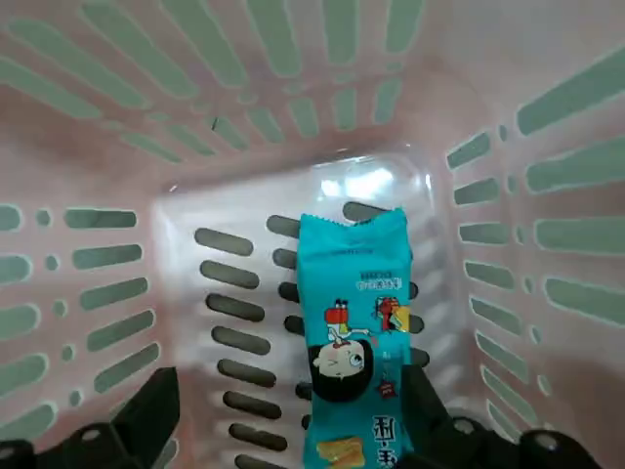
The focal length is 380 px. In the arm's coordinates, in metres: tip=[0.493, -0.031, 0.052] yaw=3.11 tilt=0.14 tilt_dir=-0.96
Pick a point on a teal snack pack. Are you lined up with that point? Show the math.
Teal snack pack: at (355, 331)
Spot straight below the gripper: (305, 337)
Gap right in the image ≈ 0.026 m
Gap up in the image ≈ 0.013 m
Image right, in the arm's axes = (cos(yaw), sin(yaw)) = (cos(3.11), sin(3.11)) = (-1.000, 0.032)
Image up, in the arm's axes = (-sin(yaw), cos(yaw)) = (-0.032, -1.000)
Move = gap right × image right + gap up × image up = 0.026 × (-1.000, 0.032) + 0.013 × (-0.032, -1.000) = (-0.026, -0.012) m
New position = tip + move = (0.493, -0.031) + (-0.026, -0.012) = (0.467, -0.043) m
Length of the move = √((-0.026)² + (-0.012)²) = 0.029 m
Lined up (within 0.02 m)? 0.029 ≥ 0.02, so no
